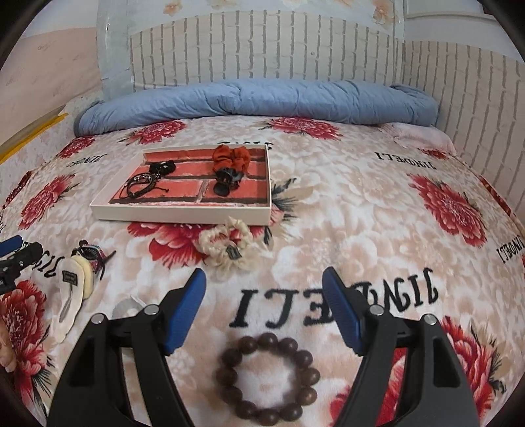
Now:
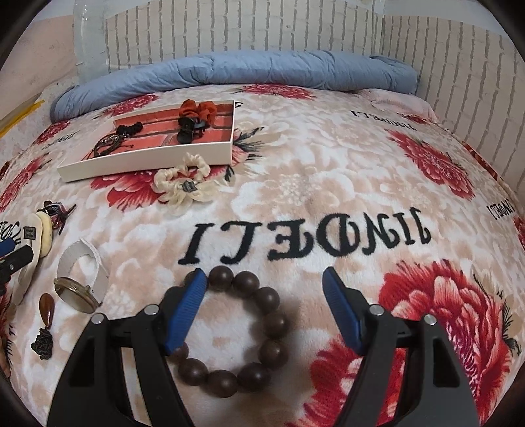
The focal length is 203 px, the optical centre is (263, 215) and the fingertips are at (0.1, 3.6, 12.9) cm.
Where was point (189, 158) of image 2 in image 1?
[232, 222]
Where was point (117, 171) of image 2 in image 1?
[155, 220]
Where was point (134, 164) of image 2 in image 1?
[173, 217]
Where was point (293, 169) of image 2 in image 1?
[325, 233]
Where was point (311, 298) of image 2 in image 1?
[336, 356]
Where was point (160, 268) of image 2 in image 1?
[213, 330]
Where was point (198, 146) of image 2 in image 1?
[239, 210]
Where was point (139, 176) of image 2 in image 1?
[179, 229]
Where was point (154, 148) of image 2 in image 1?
[196, 206]
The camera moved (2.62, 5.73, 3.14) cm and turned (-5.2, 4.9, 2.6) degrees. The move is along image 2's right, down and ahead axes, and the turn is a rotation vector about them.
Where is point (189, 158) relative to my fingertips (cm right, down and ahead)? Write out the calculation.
Match in image 1: (232, 222)
Lens distortion: too large to triangulate
Depth by eye ≈ 22.8 cm
Right of the camera ≈ -8.9 cm
Down from the camera ≈ -7.0 cm
From the fingertips = (right, down, depth) - fingertips = (-8.9, -7.0, 22.8) - (0.1, 3.6, 12.9) = (-9.0, -10.6, 9.9) cm
If I closed now, would that point be between the fingertips? no
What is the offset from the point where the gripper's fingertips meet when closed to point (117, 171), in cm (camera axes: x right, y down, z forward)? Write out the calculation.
Match in image 1: (155, 220)
Lens distortion: too large to triangulate
Depth by eye ≈ 24.1 cm
Right of the camera ≈ -21.9 cm
Down from the camera ≈ -6.6 cm
From the fingertips = (right, down, depth) - fingertips = (-21.9, -6.6, 24.1) - (0.1, 3.6, 12.9) = (-22.0, -10.2, 11.2) cm
If I closed now, would that point be between the fingertips? no
